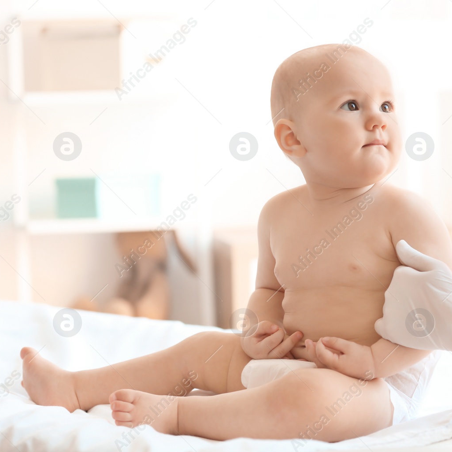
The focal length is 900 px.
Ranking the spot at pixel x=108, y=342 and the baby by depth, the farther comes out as the spot at pixel x=108, y=342.
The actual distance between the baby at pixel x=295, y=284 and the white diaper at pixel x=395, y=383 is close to 15.7 centimeters.
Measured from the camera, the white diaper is 96.0 centimeters away.
